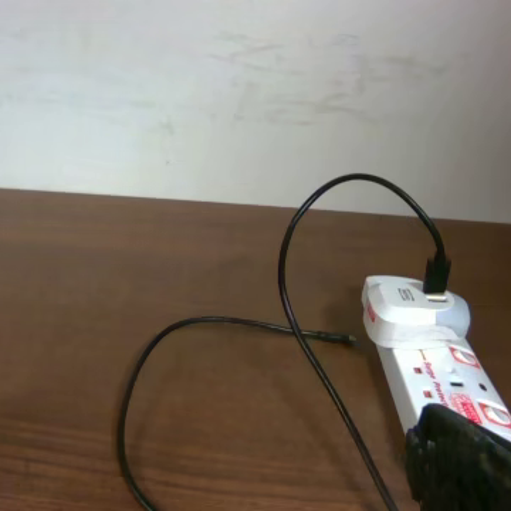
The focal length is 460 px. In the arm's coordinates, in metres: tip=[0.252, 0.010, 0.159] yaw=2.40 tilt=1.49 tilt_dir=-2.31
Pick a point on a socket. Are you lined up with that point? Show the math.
Socket: at (450, 383)
Going straight down, the gripper lands: below the image
Gap right in the image ≈ 0.173 m
Gap up in the image ≈ 0.162 m
Image right, in the arm's axes = (cos(yaw), sin(yaw)) = (cos(2.40), sin(2.40)) = (-0.737, 0.675)
Image up, in the arm's axes = (-sin(yaw), cos(yaw)) = (-0.675, -0.737)
Move = gap right × image right + gap up × image up = 0.173 × (-0.737, 0.675) + 0.162 × (-0.675, -0.737) = (-0.237, -0.003) m
New position = tip + move = (0.252, 0.010) + (-0.237, -0.003) = (0.015, 0.007) m
Length of the move = √((-0.237)² + (-0.003)²) = 0.237 m
Lined up (within 0.02 m)? 0.237 ≥ 0.02, so no
